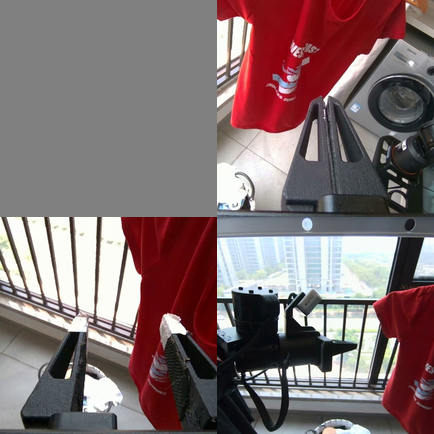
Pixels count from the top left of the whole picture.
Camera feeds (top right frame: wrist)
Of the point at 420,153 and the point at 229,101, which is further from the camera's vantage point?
the point at 229,101

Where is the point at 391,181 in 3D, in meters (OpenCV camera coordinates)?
(0.175, 0.199, 0.540)

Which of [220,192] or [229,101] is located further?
[229,101]

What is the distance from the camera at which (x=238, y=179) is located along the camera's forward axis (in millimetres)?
799

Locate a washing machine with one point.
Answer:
[416, 90]

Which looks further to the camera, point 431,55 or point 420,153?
point 431,55

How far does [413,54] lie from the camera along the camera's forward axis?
1.256 meters

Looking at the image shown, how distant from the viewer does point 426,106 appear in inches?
54.48

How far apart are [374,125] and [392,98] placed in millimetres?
265

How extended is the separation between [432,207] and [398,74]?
0.964 meters

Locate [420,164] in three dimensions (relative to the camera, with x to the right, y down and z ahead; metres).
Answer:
(0.232, 0.138, 0.503)

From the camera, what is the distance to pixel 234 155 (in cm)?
118.5

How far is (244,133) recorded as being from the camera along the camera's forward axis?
4.284 feet

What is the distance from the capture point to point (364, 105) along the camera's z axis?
1600 millimetres

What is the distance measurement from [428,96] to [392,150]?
0.950 meters

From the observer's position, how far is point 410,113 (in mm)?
1532

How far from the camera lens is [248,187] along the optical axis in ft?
2.605

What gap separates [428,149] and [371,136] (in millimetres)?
1333
